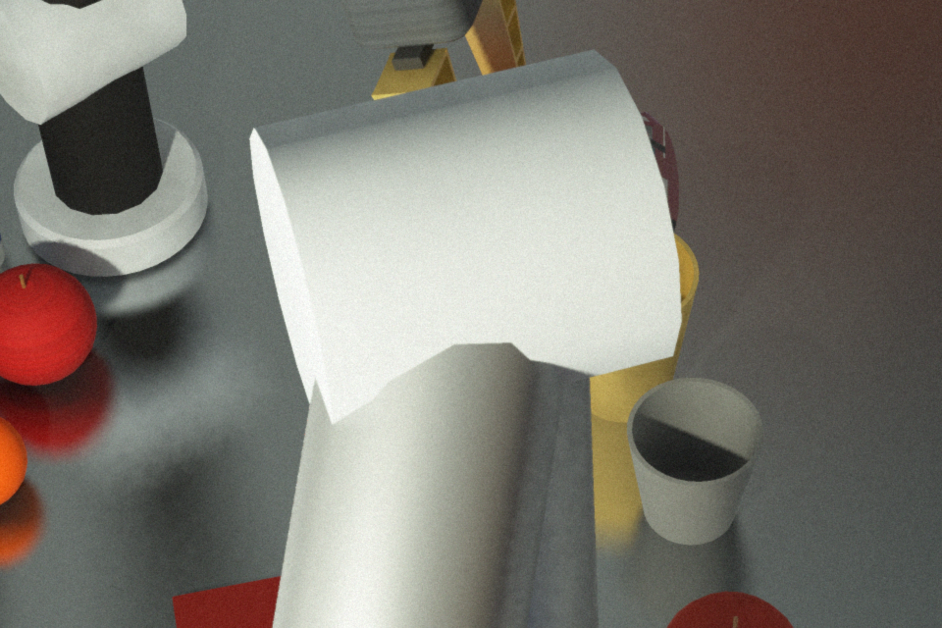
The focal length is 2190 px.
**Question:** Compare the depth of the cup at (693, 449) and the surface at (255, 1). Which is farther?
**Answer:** the surface at (255, 1)

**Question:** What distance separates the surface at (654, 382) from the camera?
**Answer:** 1.33 meters

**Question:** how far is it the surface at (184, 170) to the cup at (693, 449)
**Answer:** 0.40 meters

